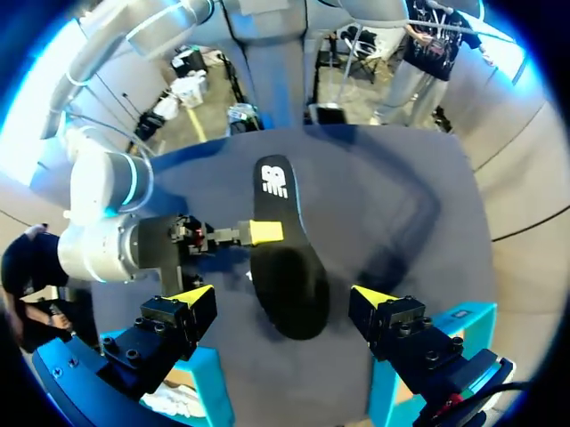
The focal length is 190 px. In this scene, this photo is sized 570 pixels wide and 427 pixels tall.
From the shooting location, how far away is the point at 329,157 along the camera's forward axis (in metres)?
0.512

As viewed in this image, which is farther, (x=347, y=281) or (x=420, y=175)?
(x=420, y=175)

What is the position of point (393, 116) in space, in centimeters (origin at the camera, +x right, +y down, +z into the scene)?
(97.6, -90.7, 128.6)

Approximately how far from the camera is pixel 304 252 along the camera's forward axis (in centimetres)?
21.7

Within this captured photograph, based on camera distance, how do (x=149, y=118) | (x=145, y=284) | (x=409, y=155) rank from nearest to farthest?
(x=145, y=284) < (x=409, y=155) < (x=149, y=118)

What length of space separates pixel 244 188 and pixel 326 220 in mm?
236

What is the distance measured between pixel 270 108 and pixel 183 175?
20.89 inches

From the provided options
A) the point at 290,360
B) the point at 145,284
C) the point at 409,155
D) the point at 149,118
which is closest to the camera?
the point at 290,360

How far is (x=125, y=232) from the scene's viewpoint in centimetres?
17.2

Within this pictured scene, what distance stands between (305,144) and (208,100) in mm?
1905

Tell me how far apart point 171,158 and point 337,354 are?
80.2 cm

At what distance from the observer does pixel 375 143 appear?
515mm

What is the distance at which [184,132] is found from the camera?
1.634 m

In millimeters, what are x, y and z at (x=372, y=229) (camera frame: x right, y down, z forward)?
(229, 29, 444)

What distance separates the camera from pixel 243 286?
43.3 centimetres

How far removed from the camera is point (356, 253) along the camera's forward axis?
1.415 feet

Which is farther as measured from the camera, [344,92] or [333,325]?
[344,92]

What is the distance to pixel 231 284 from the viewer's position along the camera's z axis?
43.6 centimetres

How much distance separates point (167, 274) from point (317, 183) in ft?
1.367

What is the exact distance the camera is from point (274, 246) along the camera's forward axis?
0.218 m

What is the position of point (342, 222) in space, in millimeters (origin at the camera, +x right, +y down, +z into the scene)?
(148, 12, 456)

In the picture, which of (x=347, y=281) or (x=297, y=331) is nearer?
(x=297, y=331)

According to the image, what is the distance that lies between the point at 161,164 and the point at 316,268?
0.659 m
